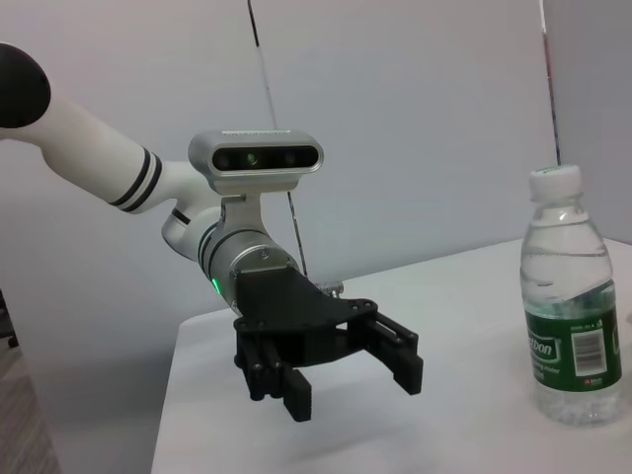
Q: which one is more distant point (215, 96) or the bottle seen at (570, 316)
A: point (215, 96)
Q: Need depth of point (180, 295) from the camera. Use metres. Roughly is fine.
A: 0.85 metres
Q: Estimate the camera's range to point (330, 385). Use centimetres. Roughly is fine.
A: 56 centimetres
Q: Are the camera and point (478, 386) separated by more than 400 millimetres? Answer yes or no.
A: yes
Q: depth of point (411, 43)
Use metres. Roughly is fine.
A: 0.84 metres
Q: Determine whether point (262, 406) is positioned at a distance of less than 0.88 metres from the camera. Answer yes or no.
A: yes
